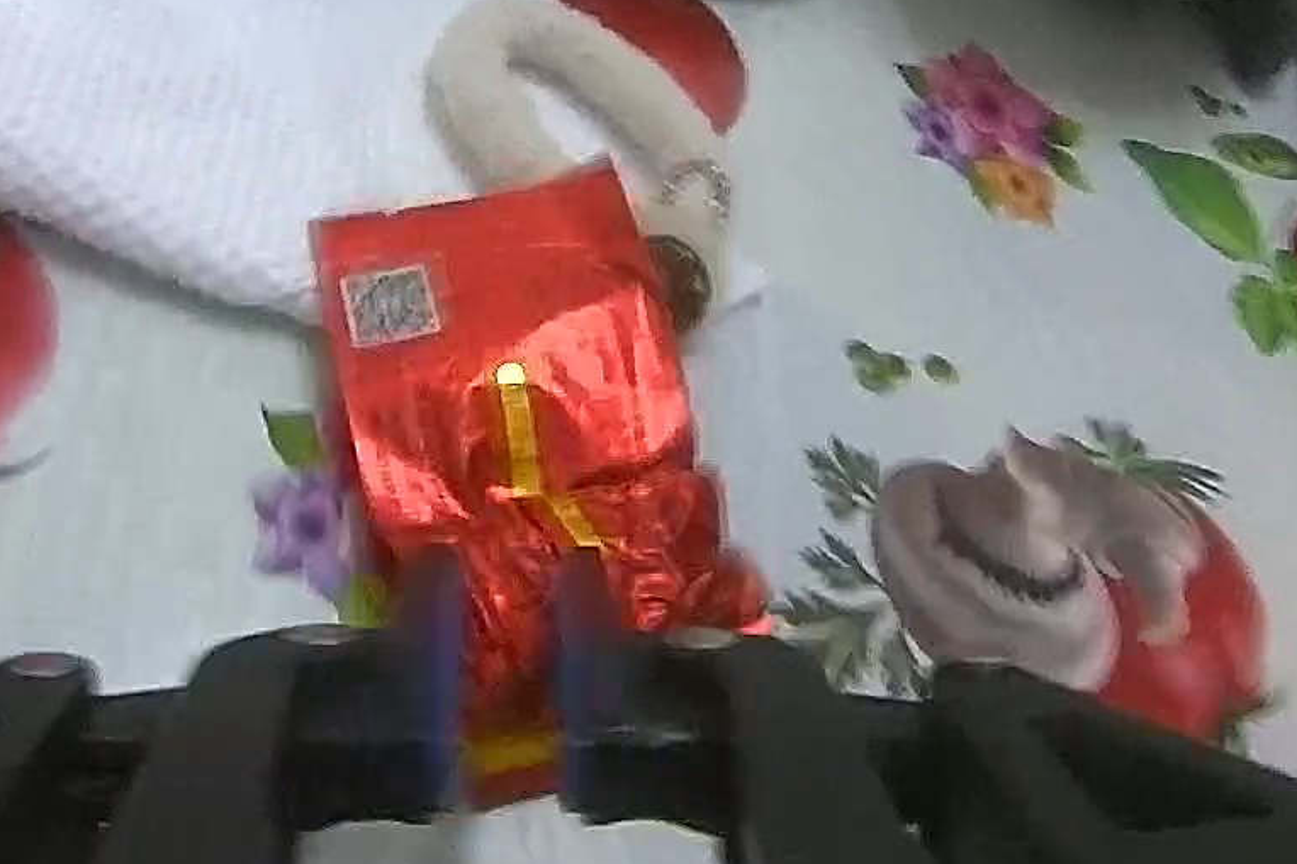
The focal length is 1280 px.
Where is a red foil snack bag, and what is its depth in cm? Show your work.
Pixel: (508, 369)
Edge pixels: (371, 528), (691, 418)
Size in pixels = √((691 - 371)² + (528 - 418)²) = 338 px
Physical size ≈ 4.7 cm
Distance = focal length · physical size / size in pixels = 1280 · 4.7 / 338 = 17.8 cm
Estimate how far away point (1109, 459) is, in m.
0.25
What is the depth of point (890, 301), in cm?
25.9
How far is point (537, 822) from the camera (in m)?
0.18
